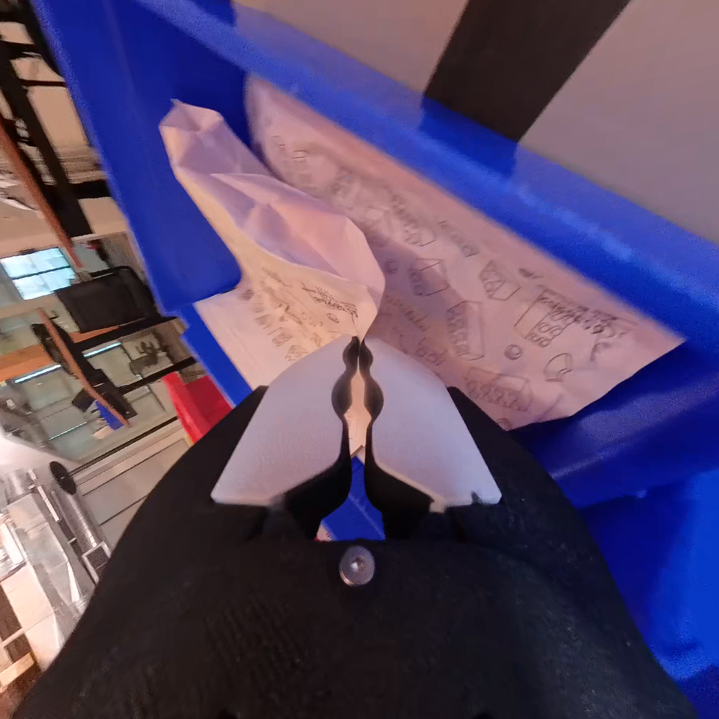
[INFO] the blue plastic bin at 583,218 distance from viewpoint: 37 mm
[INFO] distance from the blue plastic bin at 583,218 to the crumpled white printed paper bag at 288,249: 118 mm
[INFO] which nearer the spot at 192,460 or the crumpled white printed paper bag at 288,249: the spot at 192,460
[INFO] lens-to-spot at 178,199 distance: 207 mm
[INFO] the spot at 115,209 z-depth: 3792 mm
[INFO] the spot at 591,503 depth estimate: 107 mm
